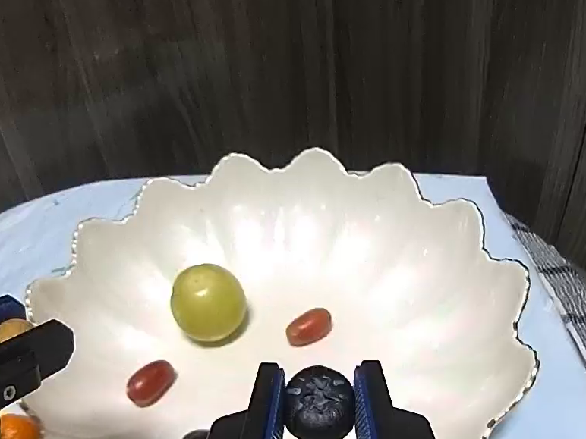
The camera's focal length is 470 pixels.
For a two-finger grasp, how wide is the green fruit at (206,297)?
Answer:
4.6 cm
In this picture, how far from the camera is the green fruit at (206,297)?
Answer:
27.0 cm
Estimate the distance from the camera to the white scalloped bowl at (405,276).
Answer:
30.5 cm
